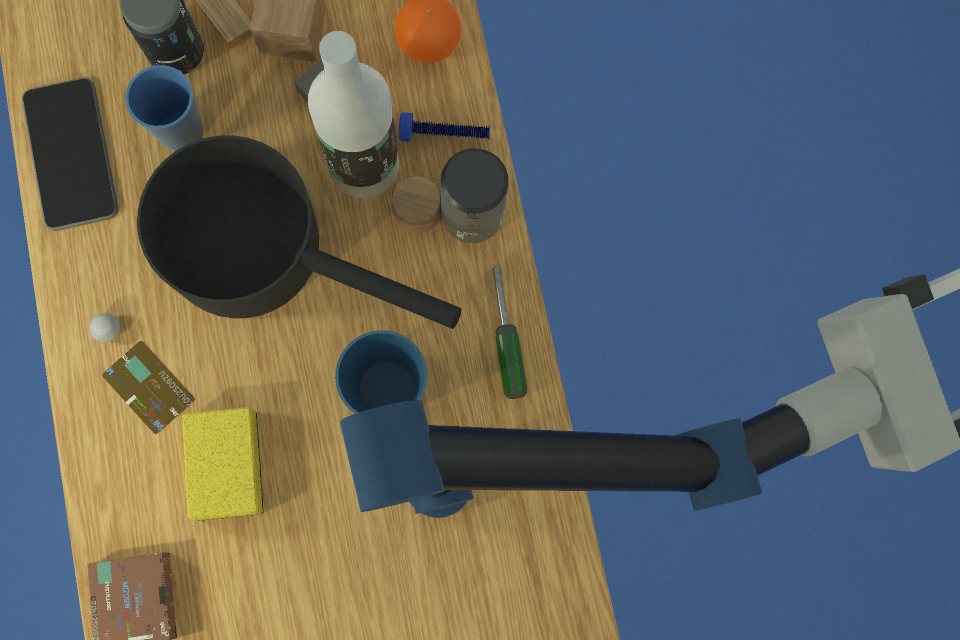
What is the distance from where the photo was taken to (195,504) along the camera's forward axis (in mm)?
1143

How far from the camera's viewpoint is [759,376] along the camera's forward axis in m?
2.132

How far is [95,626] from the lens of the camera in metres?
1.129

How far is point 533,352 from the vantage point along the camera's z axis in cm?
122.0

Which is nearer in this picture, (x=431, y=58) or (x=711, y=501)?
(x=711, y=501)

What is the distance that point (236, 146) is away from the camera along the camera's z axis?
1178mm

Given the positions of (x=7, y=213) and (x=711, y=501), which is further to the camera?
(x=7, y=213)

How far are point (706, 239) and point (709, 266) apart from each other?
5.2 cm

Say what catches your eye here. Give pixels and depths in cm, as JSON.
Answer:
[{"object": "card", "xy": [148, 387], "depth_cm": 120.1}, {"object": "cylinder", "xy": [416, 204], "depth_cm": 120.4}]

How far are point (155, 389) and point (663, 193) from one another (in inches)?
48.89

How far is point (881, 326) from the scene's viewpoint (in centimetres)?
89.1

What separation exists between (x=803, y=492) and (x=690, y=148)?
0.672 m

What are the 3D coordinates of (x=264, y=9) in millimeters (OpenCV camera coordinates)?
(-225, -325, 1217)

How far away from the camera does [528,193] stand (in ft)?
7.170

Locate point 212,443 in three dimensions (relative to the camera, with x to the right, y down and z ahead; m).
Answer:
(-0.266, 0.123, 1.155)

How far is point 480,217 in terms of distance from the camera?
1.140 m

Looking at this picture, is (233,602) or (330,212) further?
(330,212)

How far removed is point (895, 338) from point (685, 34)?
147.6 cm
